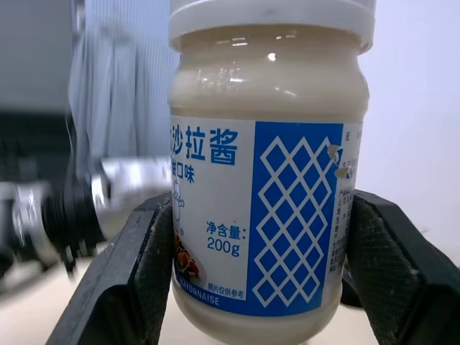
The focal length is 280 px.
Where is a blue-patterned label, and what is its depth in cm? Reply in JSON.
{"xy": [262, 194], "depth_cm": 6.4}
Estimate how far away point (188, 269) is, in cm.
7.8
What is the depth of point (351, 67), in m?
0.068
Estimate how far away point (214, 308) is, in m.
0.076
